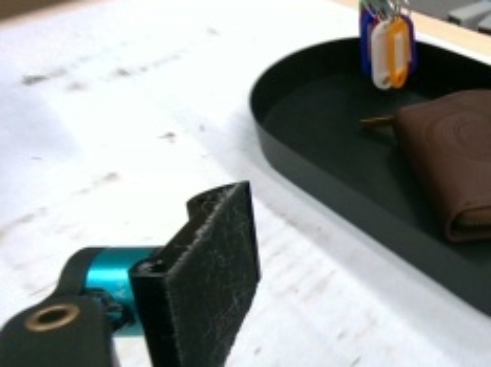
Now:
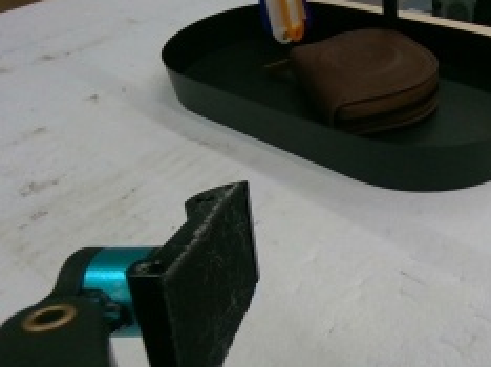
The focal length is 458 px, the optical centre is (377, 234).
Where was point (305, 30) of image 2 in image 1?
[408, 74]
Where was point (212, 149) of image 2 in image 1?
[302, 234]
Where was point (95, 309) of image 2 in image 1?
on the gripper
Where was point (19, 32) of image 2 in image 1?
[96, 34]
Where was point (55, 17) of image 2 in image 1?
[132, 18]
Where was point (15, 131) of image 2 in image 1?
[86, 173]
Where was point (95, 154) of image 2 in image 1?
[170, 220]
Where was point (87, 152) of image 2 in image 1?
[161, 216]
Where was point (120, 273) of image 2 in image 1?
on the gripper
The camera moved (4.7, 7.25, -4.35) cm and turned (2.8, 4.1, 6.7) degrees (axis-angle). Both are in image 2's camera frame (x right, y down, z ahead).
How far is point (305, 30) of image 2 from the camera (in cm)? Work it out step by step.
In image 1: (408, 74)
Lens distortion: small
Without the rotation = (408, 74) rotated by (-2.8, -4.1, -6.7) degrees = (358, 98)
Shift in y = 98 - 30 = 68 px
Pixels from centre = 98 - 234 = -136 px
Depth = (focal length * move down - pixels from centre * move ahead) / shift = (458 * 7.25 - (-136) * (-4.35)) / 68 = (3320.5 - 591.6) / 68 = 2728.9 / 68 = 40.1 cm
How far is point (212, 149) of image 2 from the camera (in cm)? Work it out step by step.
In image 1: (302, 234)
Lens distortion: small
Without the rotation = (302, 234) rotated by (-2.8, -4.1, -6.7) degrees = (270, 267)
Shift in y = 267 - 149 = 118 px
Pixels from centre = 267 - 234 = 33 px
Depth = (focal length * move down - pixels from centre * move ahead) / shift = (458 * 7.25 - 33 * (-4.35)) / 118 = (3320.5 - (-143.55)) / 118 = 3464.05 / 118 = 29.4 cm
